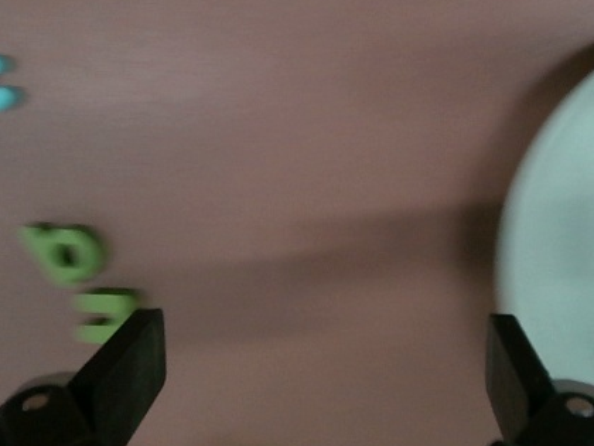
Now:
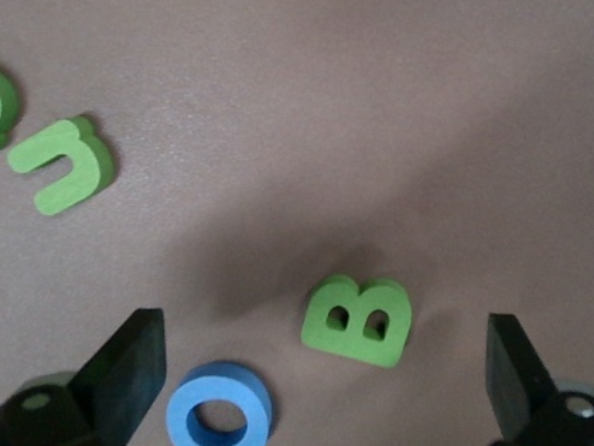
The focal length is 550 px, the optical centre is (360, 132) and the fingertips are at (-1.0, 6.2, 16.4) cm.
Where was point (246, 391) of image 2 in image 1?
out of view
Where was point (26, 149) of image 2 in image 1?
[87, 302]
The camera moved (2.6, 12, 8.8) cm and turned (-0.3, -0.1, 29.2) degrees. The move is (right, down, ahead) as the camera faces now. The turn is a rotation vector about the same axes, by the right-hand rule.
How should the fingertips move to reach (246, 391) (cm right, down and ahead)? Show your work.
Same point in image 1: out of view, so can't triangulate
Depth by eye ~ 16.5 cm
Right of the camera = (x - centre x) * depth / focal length = (246 - 360) * 16.5 / 550 = -3.4 cm
Down from the camera = (y - centre y) * depth / focal length = (391 - 132) * 16.5 / 550 = 7.8 cm
From the fingertips = (right, down, depth) - fingertips = (-3.4, 7.8, 16.5) - (-1.0, 6.2, 16.4) = (-2.4, 1.6, 0.1) cm
Is that point where the fingertips would close? maybe
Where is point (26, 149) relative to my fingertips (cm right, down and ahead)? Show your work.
Same point in image 1: (87, 302)
Lens distortion: small
Corrected for the turn = (87, 302) rotated by (0.3, 0.1, -29.2) degrees = (205, 410)
Disparity in y = 410 - 149 = 261 px
Pixels from centre = 410 - 132 = 278 px
Depth = (focal length * move down - pixels from centre * move ahead) / disparity = (550 * 12 - 278 * 8.8) / 261 = (6600 - 2446.4) / 261 = 4153.6 / 261 = 15.9 cm
Right of the camera = (x - centre x) * depth / focal length = (26 - 360) * 15.9 / 550 = -9.7 cm
Down from the camera = (y - centre y) * depth / focal length = (149 - 132) * 15.9 / 550 = 0.5 cm
From the fingertips = (right, down, depth) - fingertips = (-9.7, 0.5, 15.9) - (-1.0, 6.2, 16.4) = (-8.7, -5.7, -0.5) cm
Is that point where the fingertips would close? no
